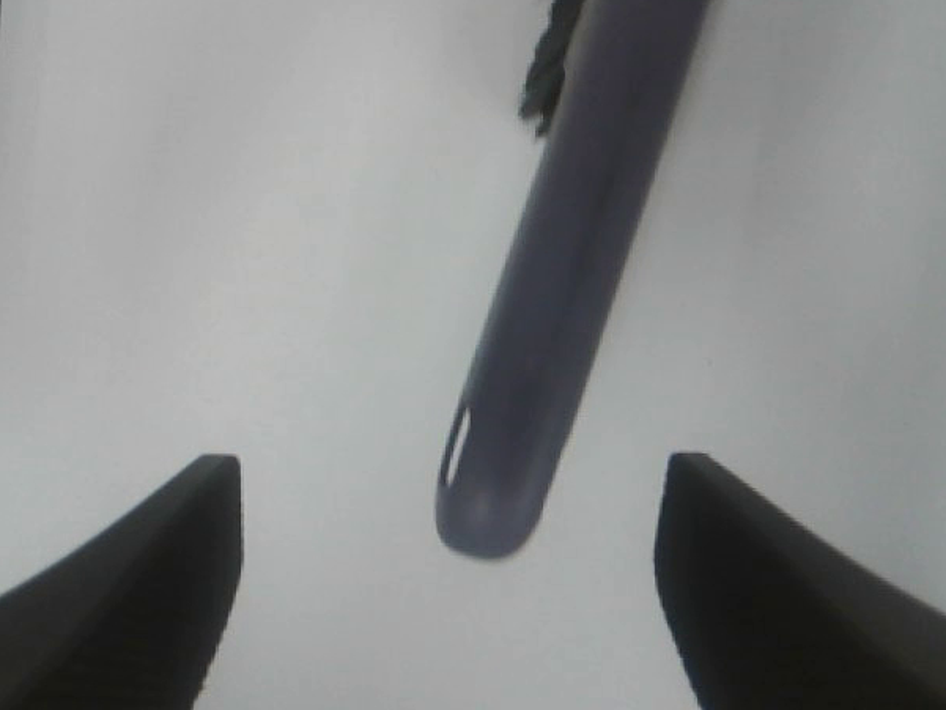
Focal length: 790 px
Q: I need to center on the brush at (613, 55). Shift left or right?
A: right
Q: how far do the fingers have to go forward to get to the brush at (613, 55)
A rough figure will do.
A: 135 mm
